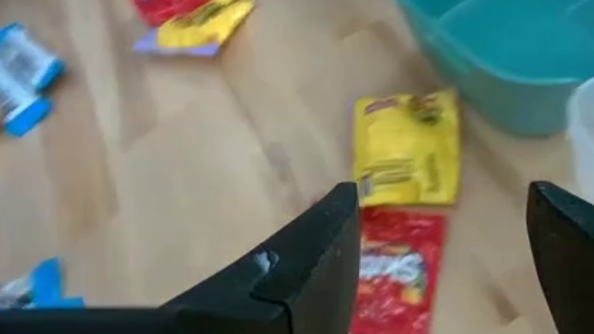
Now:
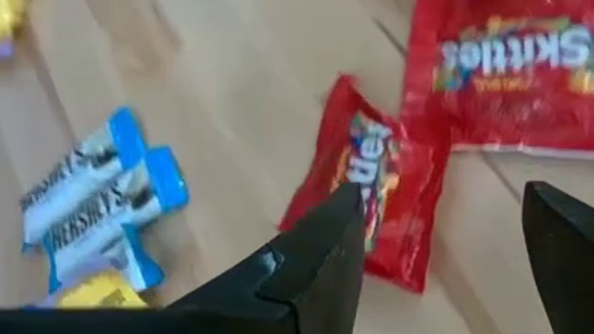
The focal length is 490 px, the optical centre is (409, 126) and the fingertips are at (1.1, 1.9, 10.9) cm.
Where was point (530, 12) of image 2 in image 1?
[385, 238]
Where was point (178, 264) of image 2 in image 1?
out of view
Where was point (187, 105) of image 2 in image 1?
[111, 264]
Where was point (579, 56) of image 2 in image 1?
[411, 276]
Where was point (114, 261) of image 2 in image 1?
out of view
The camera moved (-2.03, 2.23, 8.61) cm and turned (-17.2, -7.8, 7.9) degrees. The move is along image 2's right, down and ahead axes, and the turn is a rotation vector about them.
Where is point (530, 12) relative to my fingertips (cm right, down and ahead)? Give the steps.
Match in image 1: (385, 238)
Lens distortion: small
Without the rotation = (385, 238) rotated by (17.2, 7.8, -7.9) degrees = (457, 87)
Shift in y = 87 - 12 = 75 px
Pixels from centre = 87 - 126 = -39 px
Depth = (focal length * move down - pixels from centre * move ahead) / shift = (490 * 2.23 - (-39) * 8.61) / 75 = (1092.7 - (-335.79)) / 75 = 1428.49 / 75 = 19.0 cm
Right of the camera = (x - centre x) * depth / focal length = (530 - 409) * 19.0 / 490 = 4.7 cm
Down from the camera = (y - centre y) * depth / focal length = (12 - 126) * 19.0 / 490 = -4.4 cm
From the fingertips = (right, down, depth) - fingertips = (4.7, -4.4, 19.0) - (1.1, 1.9, 10.9) = (3.6, -6.3, 8.1) cm
Between the fingers? no
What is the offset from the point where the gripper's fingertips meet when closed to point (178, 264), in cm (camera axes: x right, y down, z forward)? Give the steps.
Match in image 1: out of view, so can't triangulate
Depth: about 23.2 cm
Right of the camera = (x - centre x) * depth / focal length = (178 - 409) * 23.2 / 490 = -10.9 cm
Down from the camera = (y - centre y) * depth / focal length = (264 - 126) * 23.2 / 490 = 6.5 cm
From the fingertips = (right, down, depth) - fingertips = (-10.9, 6.5, 23.2) - (1.1, 1.9, 10.9) = (-12.0, 4.6, 12.3) cm
Between the fingers? no
